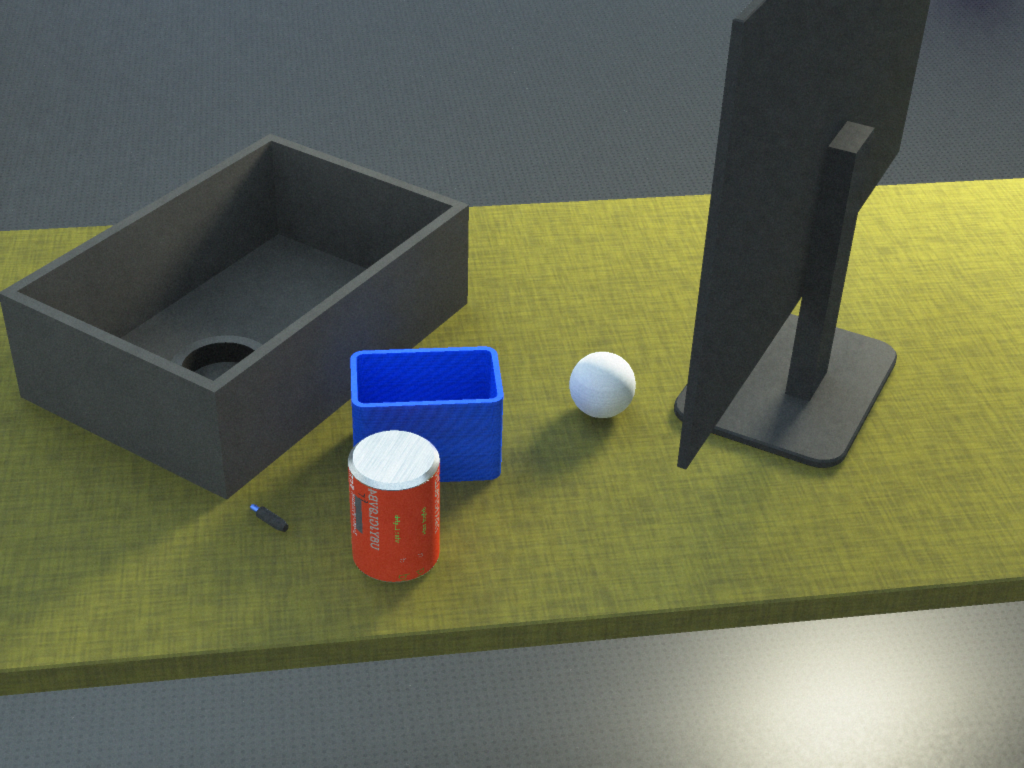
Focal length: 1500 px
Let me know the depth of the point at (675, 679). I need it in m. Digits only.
1.99
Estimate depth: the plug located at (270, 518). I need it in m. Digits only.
1.29
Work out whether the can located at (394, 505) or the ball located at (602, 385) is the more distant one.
ball
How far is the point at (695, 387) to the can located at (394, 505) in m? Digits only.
0.26
